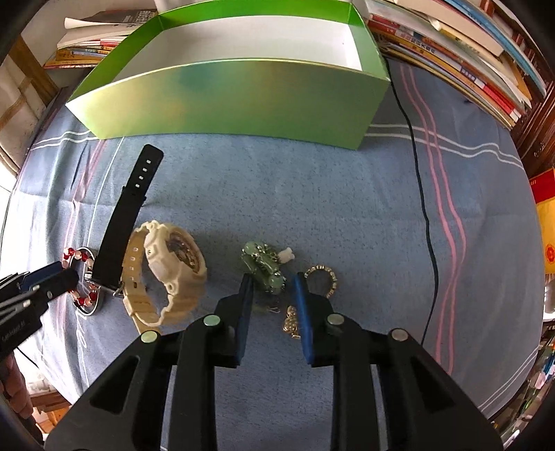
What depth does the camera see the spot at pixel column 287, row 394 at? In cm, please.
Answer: ~10.8 centimeters
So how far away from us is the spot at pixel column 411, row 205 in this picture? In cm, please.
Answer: ~14.2 centimeters
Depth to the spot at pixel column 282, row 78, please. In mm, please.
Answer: ~101 millimeters
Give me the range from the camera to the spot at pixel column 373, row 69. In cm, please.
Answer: ~10.5 centimeters
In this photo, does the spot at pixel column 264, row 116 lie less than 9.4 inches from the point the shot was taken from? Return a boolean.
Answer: true
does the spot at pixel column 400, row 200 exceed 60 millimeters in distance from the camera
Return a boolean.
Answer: true
